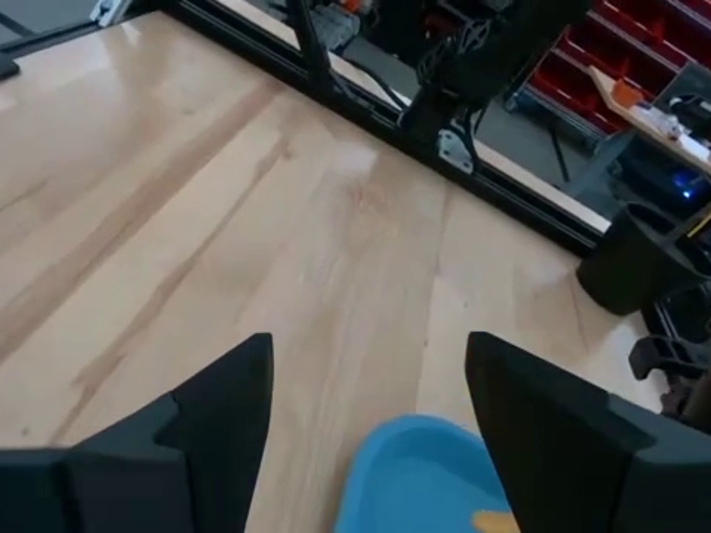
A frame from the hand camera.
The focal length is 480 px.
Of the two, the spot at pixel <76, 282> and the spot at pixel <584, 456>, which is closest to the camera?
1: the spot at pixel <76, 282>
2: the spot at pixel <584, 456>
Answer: 2
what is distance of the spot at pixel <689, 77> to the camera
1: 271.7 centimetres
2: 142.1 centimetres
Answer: 1
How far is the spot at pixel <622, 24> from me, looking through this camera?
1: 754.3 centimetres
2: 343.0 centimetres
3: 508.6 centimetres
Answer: 2
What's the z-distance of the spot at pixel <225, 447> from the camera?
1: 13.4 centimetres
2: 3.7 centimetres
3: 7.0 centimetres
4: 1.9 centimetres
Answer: 3
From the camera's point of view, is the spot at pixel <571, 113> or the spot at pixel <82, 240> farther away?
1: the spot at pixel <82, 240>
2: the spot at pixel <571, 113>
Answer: 2
